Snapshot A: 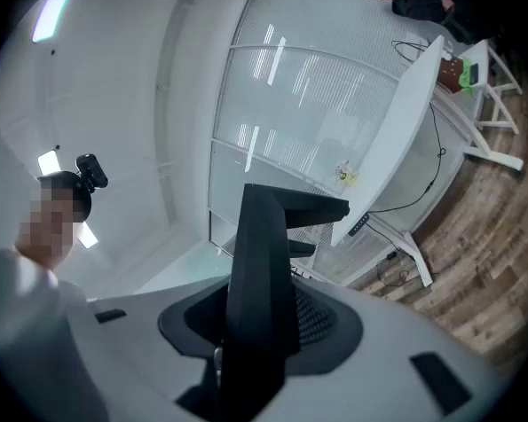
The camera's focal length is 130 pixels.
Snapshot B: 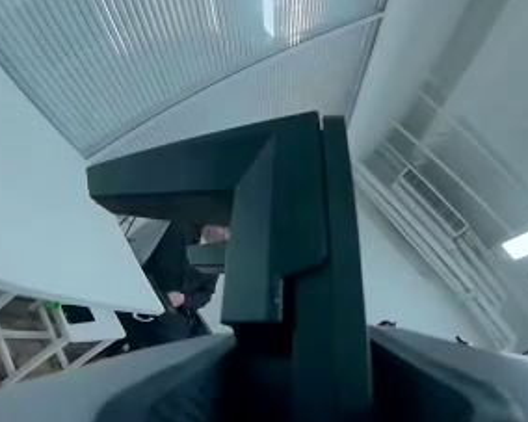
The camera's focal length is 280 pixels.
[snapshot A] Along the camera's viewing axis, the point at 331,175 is 3.5 ft out.
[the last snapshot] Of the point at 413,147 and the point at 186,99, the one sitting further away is the point at 413,147.
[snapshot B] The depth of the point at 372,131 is 8.2 ft.
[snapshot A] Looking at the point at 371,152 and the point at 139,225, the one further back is the point at 139,225.
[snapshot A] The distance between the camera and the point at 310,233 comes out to 4.8 ft.
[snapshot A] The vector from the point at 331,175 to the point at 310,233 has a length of 2.2 ft.
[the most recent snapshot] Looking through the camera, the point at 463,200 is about 8.2 ft away.
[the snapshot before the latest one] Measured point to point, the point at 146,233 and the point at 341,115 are 11.4 ft apart.
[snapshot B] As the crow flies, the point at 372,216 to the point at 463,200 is 3.3 ft.
